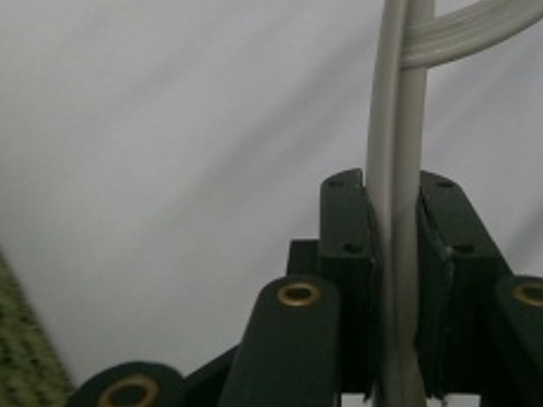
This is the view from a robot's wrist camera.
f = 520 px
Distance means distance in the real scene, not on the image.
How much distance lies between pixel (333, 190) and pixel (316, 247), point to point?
1.8 cm
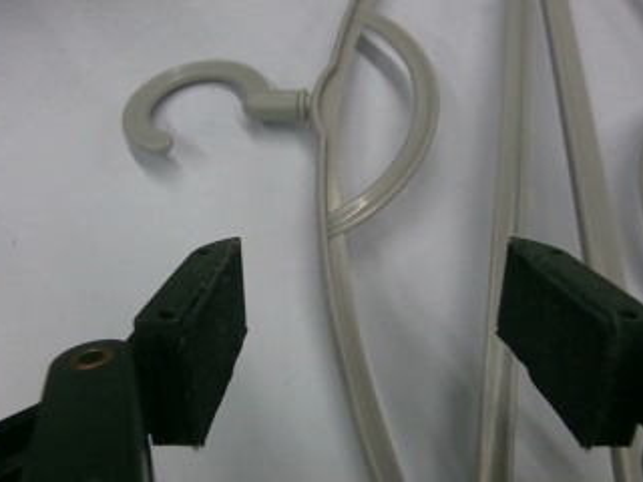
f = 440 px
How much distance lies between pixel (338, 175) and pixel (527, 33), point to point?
12.6 cm
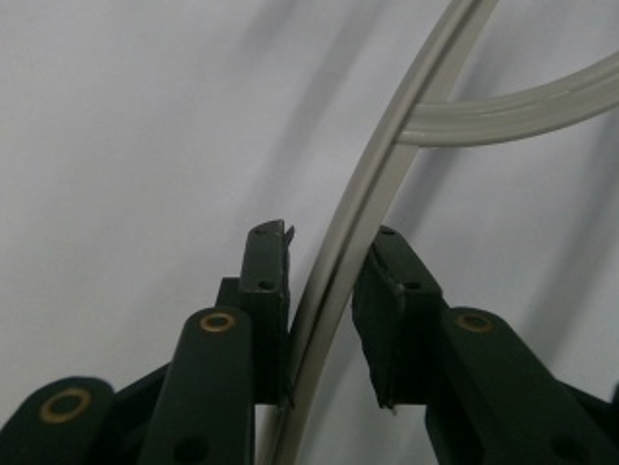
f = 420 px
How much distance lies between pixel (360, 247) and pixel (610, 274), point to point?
8.7 cm
